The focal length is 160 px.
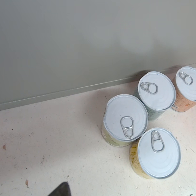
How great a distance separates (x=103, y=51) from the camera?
24.1 cm

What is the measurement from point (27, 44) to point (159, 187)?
287 mm

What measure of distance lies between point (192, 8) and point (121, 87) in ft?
0.635

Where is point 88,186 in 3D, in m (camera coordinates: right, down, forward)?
(-0.012, 0.136, 0.277)

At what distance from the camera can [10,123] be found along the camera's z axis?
0.315m

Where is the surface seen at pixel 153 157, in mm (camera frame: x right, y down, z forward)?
(86, 86, 236)

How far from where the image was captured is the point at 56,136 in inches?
12.09

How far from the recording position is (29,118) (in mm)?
318

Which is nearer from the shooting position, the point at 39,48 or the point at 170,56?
the point at 39,48

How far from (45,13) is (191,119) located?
32.1 cm

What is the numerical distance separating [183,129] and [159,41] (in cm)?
18.5

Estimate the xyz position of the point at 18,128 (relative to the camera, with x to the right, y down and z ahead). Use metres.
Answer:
(-0.123, 0.047, 0.312)

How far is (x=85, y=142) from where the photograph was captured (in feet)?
0.997

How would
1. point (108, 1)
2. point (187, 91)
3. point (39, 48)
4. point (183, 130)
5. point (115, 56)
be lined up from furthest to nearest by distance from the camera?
point (183, 130) → point (187, 91) → point (115, 56) → point (39, 48) → point (108, 1)

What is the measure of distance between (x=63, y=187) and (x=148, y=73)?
242 millimetres

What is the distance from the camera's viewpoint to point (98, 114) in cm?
32.3

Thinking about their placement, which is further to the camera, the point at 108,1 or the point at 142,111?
the point at 142,111

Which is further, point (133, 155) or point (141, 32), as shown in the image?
point (133, 155)

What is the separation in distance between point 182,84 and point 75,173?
0.803ft

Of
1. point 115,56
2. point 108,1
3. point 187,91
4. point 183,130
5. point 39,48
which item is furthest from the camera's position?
point 183,130

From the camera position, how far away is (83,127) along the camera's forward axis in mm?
313

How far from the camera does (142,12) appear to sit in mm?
189

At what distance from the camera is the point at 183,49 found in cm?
28.4
